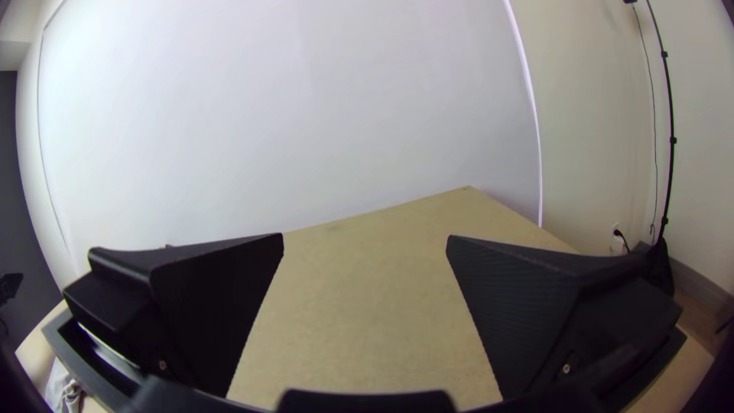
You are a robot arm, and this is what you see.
Prompt: Give me the range from the camera to point [446, 130].
Options: 36.6 centimeters | 58.5 centimeters | 149.0 centimeters | 93.3 centimeters
Response: 58.5 centimeters

Prompt: Is point [515, 230] more remote from the camera than point [337, 38]?
Options: No | Yes
Response: No

Prompt: Is it the case that point [543, 40] lies farther from the camera than point [453, 367]?
Options: No | Yes
Response: Yes

